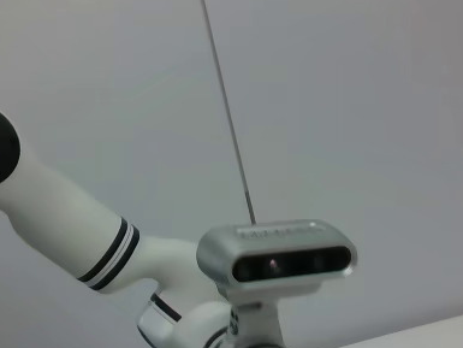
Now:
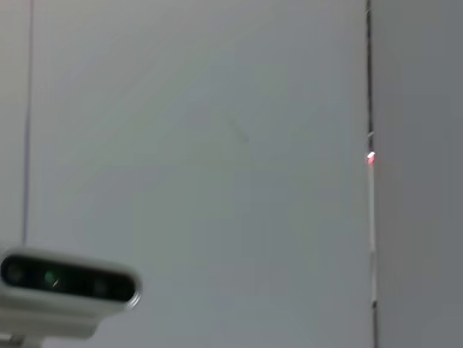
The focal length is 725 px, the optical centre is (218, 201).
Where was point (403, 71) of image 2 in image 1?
out of view
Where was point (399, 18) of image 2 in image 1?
out of view
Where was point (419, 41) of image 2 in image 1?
out of view
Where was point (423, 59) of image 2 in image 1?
out of view
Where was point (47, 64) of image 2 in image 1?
out of view
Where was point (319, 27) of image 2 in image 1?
out of view
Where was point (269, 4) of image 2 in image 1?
out of view
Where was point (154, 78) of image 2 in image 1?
out of view
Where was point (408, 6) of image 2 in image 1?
out of view
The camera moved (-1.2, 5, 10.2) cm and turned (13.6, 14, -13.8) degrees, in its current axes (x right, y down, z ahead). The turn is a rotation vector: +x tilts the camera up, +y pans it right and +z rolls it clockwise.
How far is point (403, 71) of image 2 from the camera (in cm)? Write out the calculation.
In image 1: out of view, so can't triangulate
Depth ≈ 84.7 cm
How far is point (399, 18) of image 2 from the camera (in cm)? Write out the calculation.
In image 1: out of view, so can't triangulate
Depth ≈ 85.6 cm
